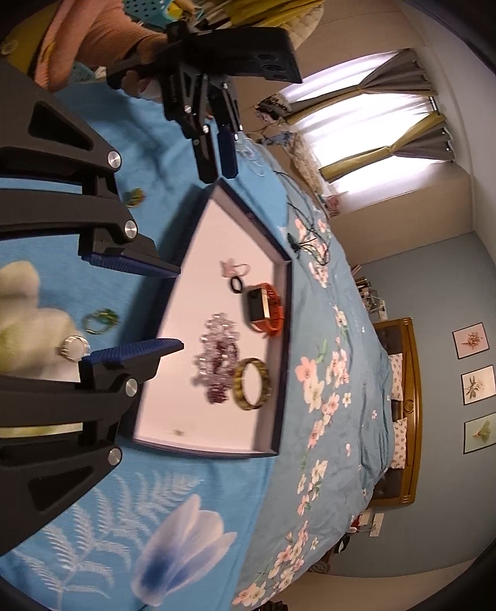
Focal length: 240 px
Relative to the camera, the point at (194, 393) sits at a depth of 0.20 meters.
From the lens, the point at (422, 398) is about 1.46 meters away.
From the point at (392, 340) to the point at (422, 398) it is 0.66 meters.
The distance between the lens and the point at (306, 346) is 0.53 meters.
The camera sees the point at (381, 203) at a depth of 1.93 meters.
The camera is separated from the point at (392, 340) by 1.87 meters.
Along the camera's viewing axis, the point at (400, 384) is 1.54 meters out.
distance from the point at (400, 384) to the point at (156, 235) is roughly 2.14 meters
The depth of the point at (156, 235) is 0.21 meters.
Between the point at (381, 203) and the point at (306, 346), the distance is 2.31 meters.
